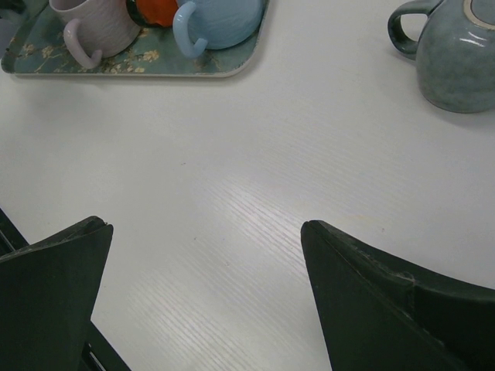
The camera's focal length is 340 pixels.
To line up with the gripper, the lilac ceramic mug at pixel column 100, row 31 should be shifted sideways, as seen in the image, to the right.
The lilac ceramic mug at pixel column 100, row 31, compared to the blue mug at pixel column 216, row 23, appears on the left side in the image.
